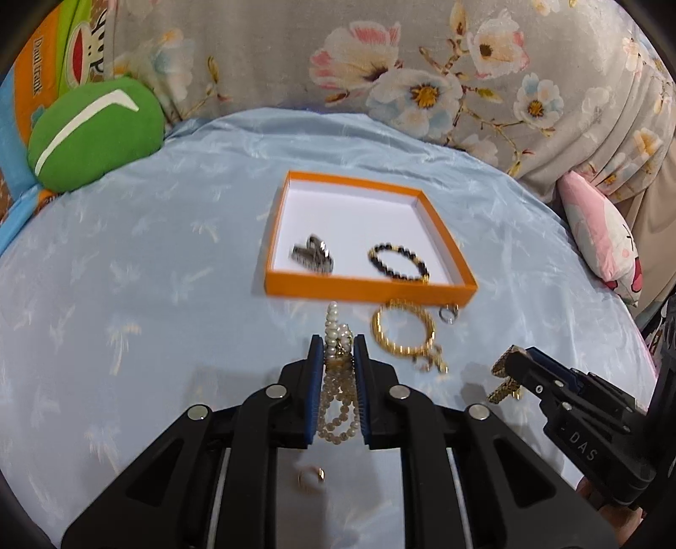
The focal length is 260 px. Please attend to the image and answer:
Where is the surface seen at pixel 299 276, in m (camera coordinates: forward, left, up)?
(0.210, 0.031, -0.002)

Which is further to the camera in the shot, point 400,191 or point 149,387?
point 400,191

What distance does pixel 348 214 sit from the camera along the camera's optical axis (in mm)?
344

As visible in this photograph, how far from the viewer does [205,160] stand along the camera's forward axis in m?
0.39

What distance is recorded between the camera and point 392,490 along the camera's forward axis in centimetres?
12.4

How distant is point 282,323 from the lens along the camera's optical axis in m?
0.21

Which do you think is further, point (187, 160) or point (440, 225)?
point (187, 160)

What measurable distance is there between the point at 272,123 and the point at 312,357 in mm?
516

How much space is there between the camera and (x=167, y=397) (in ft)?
0.46

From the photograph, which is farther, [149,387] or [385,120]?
[385,120]

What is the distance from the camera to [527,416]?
0.17 metres

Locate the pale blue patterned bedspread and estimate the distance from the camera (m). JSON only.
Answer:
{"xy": [148, 275], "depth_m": 0.210}

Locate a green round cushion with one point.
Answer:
[95, 133]

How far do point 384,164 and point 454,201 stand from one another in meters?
0.15

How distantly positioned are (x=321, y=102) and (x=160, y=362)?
575 mm

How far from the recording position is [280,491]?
11.5cm

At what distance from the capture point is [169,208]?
29.2 cm

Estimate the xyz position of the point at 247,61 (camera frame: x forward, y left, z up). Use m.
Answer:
(0.387, 0.192, 0.455)

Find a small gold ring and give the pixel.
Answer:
(312,477)

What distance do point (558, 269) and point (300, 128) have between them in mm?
601
